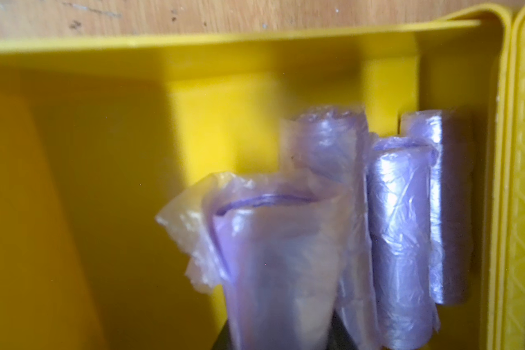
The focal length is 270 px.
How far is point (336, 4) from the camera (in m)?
0.145
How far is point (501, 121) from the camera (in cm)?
8.7
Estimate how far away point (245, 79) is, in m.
0.123
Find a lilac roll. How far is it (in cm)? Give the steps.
Position in the image: (443, 128)
Endpoints: (432, 110), (467, 296)
Span in pixels = √((467 − 432)² + (296 − 110)²) = 189 px
Physical span ≈ 9.2 cm
Depth = focal length × physical span ÷ span in pixels = 270 × 9.2 ÷ 189 = 13.1 cm
